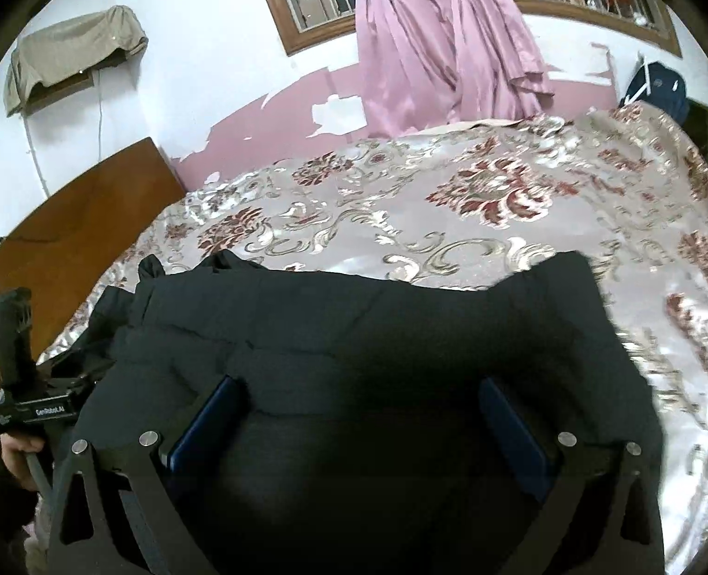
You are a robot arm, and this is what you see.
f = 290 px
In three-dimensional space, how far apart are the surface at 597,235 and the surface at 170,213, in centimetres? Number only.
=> 141.3
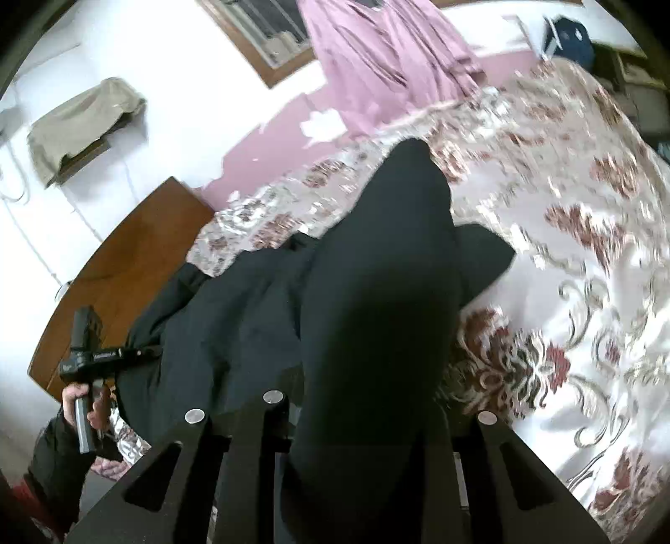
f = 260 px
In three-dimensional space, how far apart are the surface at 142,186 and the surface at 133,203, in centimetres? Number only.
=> 13.7
